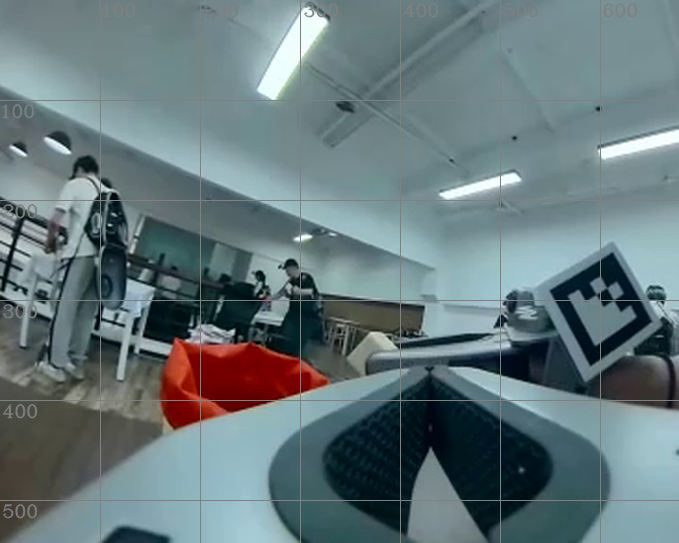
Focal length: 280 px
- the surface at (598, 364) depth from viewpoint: 0.11 meters
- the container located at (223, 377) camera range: 0.35 meters
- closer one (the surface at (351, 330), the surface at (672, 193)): the surface at (672, 193)
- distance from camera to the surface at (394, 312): 5.40 meters
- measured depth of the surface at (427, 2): 1.67 meters
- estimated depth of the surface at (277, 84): 2.27 meters
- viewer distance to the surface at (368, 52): 2.41 meters
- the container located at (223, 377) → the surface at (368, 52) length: 3.18 meters
